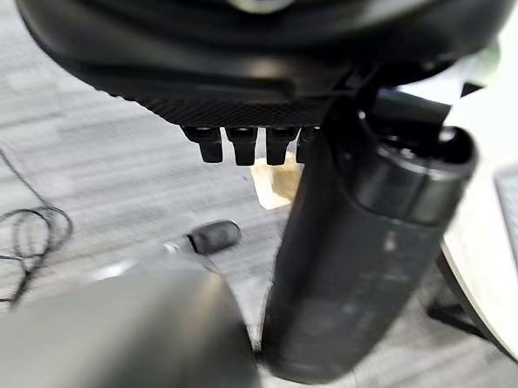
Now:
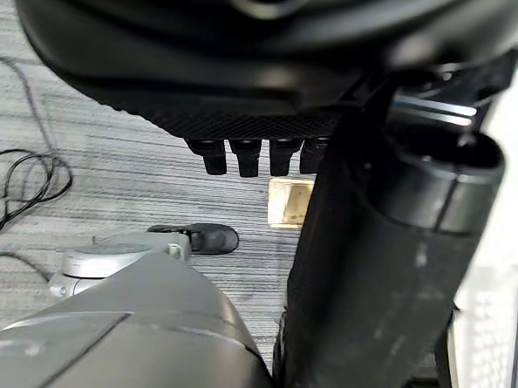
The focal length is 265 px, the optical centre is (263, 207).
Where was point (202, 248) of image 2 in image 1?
[207, 248]
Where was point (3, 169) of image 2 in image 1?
[7, 233]
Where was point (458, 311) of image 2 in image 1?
hidden
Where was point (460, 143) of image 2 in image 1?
on the gripper
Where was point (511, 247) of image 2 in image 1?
hidden
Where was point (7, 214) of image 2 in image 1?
[25, 271]
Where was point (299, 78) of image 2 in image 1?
on the gripper
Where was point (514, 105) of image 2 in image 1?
hidden
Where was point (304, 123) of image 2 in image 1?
on the gripper
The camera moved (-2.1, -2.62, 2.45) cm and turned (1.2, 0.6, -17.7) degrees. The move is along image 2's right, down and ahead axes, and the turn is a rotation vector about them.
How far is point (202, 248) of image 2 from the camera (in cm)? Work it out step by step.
Same point in image 1: (207, 248)
Lens distortion: small
Corrected for the turn = (207, 248) rotated by (-1.2, -0.6, 17.7) degrees = (193, 234)
Disparity in y = 234 - 248 = -14 px
Pixels from centre = 234 - 207 = 27 px
Depth = (focal length * move down - pixels from centre * move ahead) / disparity = (265 * (-2.62) - 27 * 2.45) / (-14) = (-694.3 - 66.15) / (-14) = -760.45 / (-14) = 54.3 cm
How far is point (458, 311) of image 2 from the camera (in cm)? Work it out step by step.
Same point in image 1: hidden, so can't triangulate
Depth: about 26.4 cm
